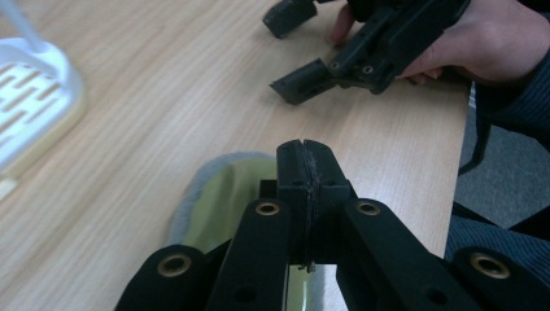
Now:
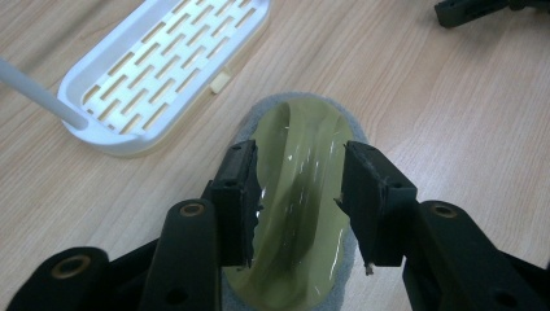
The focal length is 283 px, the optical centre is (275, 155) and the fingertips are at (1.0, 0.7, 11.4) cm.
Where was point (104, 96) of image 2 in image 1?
out of view
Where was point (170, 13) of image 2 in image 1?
out of view
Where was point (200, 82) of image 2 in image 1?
out of view
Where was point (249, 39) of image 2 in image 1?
[47, 134]
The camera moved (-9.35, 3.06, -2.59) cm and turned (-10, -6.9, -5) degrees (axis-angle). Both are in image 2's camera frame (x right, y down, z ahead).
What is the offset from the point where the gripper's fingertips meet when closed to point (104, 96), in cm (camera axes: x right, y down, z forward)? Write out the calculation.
In image 1: out of view, so can't triangulate
Depth ≈ 18.0 cm
Right of the camera = (x - centre x) · depth / focal length = (104 - 275) · 18.0 / 283 = -10.9 cm
Down from the camera = (y - centre y) · depth / focal length = (96 - 155) · 18.0 / 283 = -3.8 cm
From the fingertips = (right, down, depth) - fingertips = (-10.9, -3.8, 18.0) - (1.0, 0.7, 11.4) = (-11.9, -4.5, 6.6) cm
Would the fingertips close on that exact spot? no
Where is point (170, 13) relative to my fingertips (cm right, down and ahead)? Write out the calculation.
In image 1: out of view, so can't triangulate
Depth ≈ 20.1 cm
Right of the camera = (x - centre x) · depth / focal length = (170 - 275) · 20.1 / 283 = -7.5 cm
Down from the camera = (y - centre y) · depth / focal length = (13 - 155) · 20.1 / 283 = -10.1 cm
From the fingertips = (right, down, depth) - fingertips = (-7.5, -10.1, 20.1) - (1.0, 0.7, 11.4) = (-8.5, -10.8, 8.7) cm
Would the fingertips close on that exact spot? no
